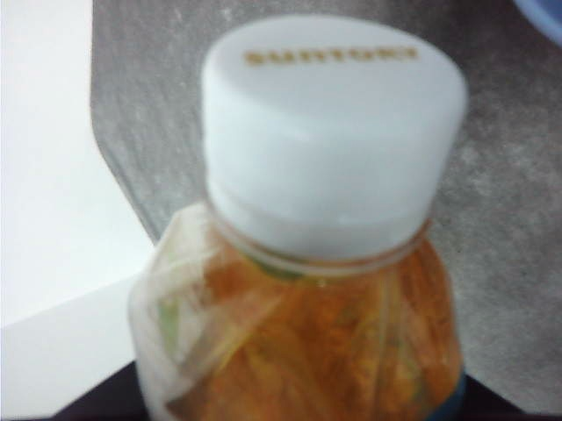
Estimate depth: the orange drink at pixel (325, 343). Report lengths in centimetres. 9.2 cm
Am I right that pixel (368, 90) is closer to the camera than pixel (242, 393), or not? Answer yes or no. no
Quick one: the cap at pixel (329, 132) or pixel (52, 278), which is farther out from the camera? pixel (52, 278)
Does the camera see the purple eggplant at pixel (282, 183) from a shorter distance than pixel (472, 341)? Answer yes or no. no purple eggplant in this image
